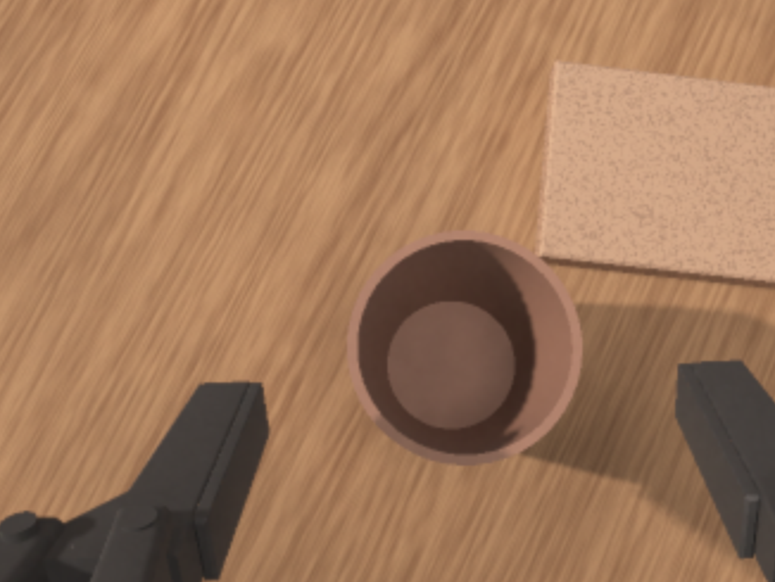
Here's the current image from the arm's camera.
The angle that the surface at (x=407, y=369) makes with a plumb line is 90 degrees.
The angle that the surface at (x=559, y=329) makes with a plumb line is 6 degrees.
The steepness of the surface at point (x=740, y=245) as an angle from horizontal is 0 degrees.
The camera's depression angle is 81 degrees.
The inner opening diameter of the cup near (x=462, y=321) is 4.3 centimetres.
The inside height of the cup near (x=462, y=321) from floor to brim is 4.7 centimetres.
